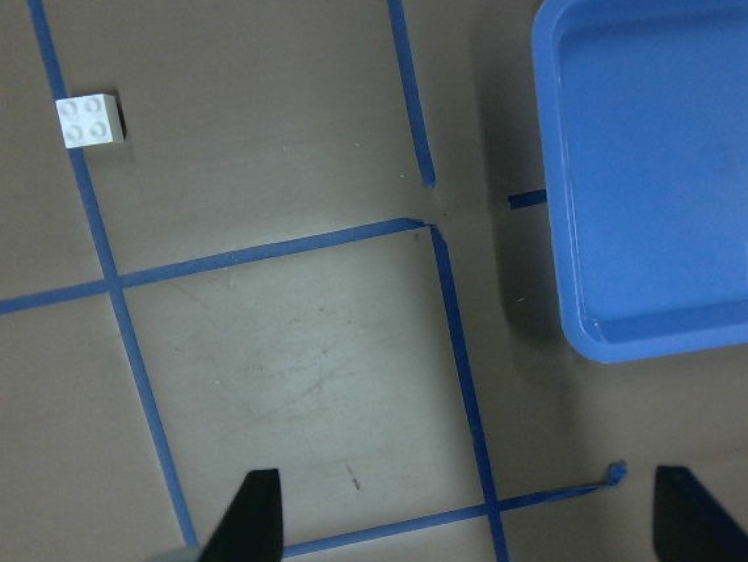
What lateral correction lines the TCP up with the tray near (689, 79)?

17.7 cm to the right.

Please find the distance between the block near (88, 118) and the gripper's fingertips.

Roughly 37.4 cm.

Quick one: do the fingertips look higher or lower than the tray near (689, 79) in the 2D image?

Lower.

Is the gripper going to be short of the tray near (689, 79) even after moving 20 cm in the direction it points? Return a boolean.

True

